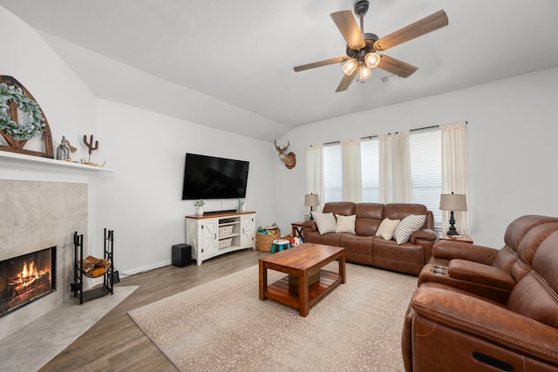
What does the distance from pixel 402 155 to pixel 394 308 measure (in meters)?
2.79

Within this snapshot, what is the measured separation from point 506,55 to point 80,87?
5.28 metres

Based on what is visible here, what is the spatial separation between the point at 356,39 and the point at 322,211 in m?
3.63

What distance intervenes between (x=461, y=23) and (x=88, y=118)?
4.40m

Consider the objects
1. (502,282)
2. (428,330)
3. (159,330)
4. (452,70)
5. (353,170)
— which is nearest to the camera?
(428,330)

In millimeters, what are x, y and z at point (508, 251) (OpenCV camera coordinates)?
(2009, 572, 1957)

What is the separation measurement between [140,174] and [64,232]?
1.26 meters

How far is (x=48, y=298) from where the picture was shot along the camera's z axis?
89.5 inches

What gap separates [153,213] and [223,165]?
5.18 feet

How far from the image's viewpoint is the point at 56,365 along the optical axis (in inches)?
62.6

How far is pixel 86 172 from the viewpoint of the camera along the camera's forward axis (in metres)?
2.80

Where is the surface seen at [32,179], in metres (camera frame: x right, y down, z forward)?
(-2.35, -0.06, 2.13)

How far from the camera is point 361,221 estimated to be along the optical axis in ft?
13.5

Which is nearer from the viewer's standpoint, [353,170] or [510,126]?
[510,126]

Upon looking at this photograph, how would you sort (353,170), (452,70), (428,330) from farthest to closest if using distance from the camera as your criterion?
1. (353,170)
2. (452,70)
3. (428,330)

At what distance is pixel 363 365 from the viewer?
5.14ft

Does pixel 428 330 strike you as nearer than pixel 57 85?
Yes

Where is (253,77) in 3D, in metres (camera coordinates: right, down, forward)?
(-0.36, -1.53, 3.16)

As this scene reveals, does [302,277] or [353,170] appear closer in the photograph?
[302,277]

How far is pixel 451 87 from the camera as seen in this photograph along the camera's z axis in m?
3.56

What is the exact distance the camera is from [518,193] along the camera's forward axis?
3215 mm

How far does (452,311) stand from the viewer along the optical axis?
39.6 inches

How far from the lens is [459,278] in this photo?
5.79 ft
